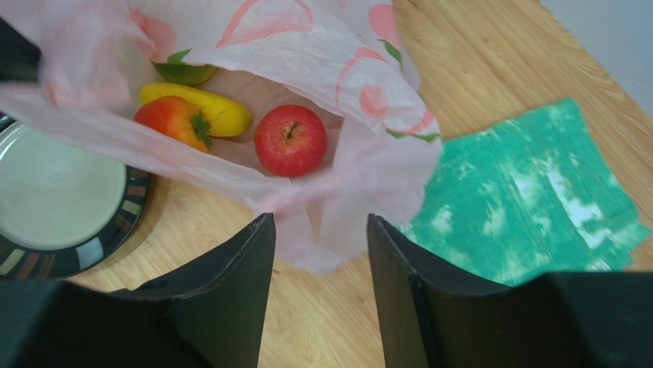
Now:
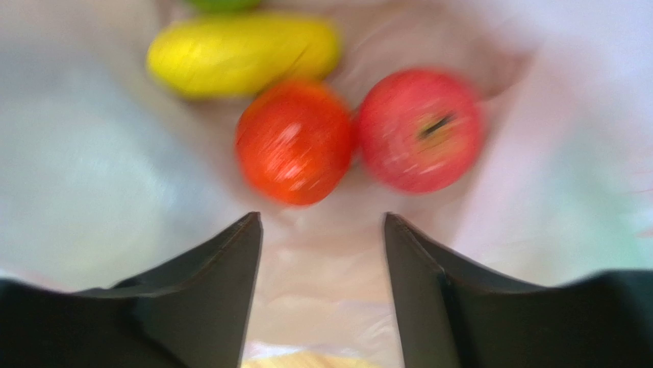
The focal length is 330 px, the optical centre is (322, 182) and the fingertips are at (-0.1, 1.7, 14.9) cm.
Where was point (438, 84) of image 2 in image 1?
[295, 109]
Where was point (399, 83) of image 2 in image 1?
[270, 112]
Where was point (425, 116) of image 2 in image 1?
[286, 125]
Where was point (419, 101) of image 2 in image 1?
[281, 118]
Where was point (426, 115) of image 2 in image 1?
[286, 125]
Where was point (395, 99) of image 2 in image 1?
[267, 118]
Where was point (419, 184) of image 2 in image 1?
[284, 163]
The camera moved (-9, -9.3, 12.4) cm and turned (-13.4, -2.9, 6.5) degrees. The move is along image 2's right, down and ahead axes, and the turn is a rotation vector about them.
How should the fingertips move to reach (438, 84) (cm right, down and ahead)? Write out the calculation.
In image 1: (295, 109)
Lens distortion: small
Without the rotation = (295, 109) rotated by (13.4, 2.9, -6.5) degrees = (297, 26)
Disparity in x = 297 − 438 = -141 px
Pixels from centre = 297 − 322 = -25 px
Depth = (focal length × move right − pixels from centre × move ahead) / disparity = (330 × (-9) − (-25) × 12.4) / (-141) = (-2970 − (-310)) / (-141) = -2660 / (-141) = 18.9 cm
Right of the camera = (x − centre x) × depth / focal length = (438 − 322) × 18.9 / 330 = 6.6 cm
Down from the camera = (y − centre y) × depth / focal length = (84 − 182) × 18.9 / 330 = -5.6 cm
Offset = (right, down, depth) − fingertips = (6.6, -5.6, 18.9) − (-0.1, 1.7, 14.9) = (6.7, -7.3, 4.0) cm
If I closed now, would that point be between the fingertips? no
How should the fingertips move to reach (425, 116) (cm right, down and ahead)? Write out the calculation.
In image 1: (286, 125)
Lens distortion: small
Without the rotation = (286, 125) rotated by (13.4, 2.9, -6.5) degrees = (290, 45)
Disparity in x = 290 − 425 = -135 px
Pixels from centre = 290 − 322 = -32 px
Depth = (focal length × move right − pixels from centre × move ahead) / disparity = (330 × (-9) − (-32) × 12.4) / (-135) = (-2970 − (-396.8)) / (-135) = -2573.2 / (-135) = 19.1 cm
Right of the camera = (x − centre x) × depth / focal length = (425 − 322) × 19.1 / 330 = 6.0 cm
Down from the camera = (y − centre y) × depth / focal length = (116 − 182) × 19.1 / 330 = -3.8 cm
Offset = (right, down, depth) − fingertips = (6.0, -3.8, 19.1) − (-0.1, 1.7, 14.9) = (6.1, -5.5, 4.2) cm
If I closed now, would that point be between the fingertips? no
